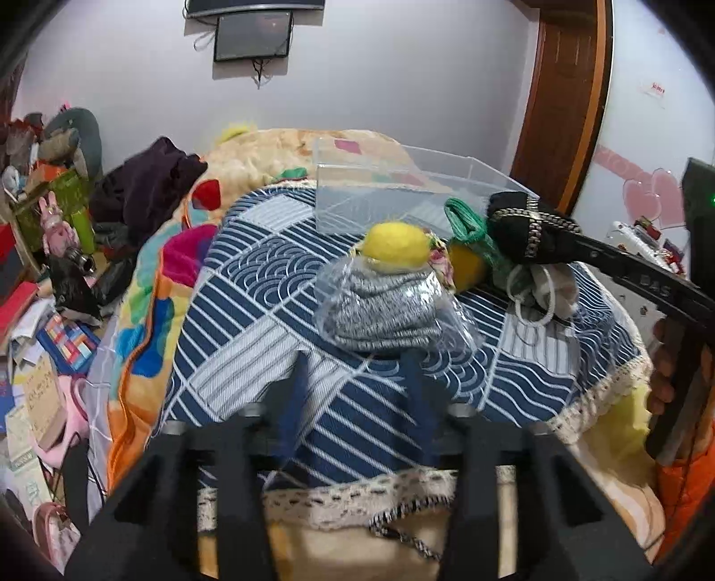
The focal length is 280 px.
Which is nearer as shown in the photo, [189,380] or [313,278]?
[189,380]

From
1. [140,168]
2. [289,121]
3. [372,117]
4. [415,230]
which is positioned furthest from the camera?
[372,117]

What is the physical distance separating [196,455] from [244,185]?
0.669 meters

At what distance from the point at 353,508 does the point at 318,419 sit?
52 mm

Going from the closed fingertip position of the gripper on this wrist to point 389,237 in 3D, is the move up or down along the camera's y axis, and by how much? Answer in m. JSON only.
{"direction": "up", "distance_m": 0.069}

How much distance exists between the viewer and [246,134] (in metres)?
0.742

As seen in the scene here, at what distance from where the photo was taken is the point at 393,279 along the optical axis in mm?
170

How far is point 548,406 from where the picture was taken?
0.138m

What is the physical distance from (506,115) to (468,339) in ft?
8.072

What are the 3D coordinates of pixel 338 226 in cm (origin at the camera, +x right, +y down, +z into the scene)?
(-2.0, -6.1, 26.4)

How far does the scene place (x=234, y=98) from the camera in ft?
3.676

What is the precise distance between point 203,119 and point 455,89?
1.643 metres

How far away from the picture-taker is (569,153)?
1389 mm

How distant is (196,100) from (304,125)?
2.167 ft

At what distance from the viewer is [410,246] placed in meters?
0.183

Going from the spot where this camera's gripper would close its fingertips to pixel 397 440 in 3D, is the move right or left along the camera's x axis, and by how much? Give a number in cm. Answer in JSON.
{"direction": "right", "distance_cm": 2.1}

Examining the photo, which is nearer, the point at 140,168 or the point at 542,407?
the point at 542,407

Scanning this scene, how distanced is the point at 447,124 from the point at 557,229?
1.952 meters

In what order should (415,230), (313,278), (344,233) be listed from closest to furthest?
(415,230) < (313,278) < (344,233)

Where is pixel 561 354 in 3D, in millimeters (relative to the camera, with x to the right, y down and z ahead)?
(160, 51, 169)

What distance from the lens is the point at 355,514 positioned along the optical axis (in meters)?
0.104

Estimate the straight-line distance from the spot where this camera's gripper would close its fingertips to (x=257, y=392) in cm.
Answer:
6.0

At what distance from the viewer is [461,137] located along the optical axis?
69.57 inches

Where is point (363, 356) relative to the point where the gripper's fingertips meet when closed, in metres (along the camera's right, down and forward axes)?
(0.004, 0.007, 0.036)

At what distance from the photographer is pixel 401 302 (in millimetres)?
162

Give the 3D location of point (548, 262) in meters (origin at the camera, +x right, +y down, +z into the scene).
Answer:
(0.145, -0.021, 0.173)
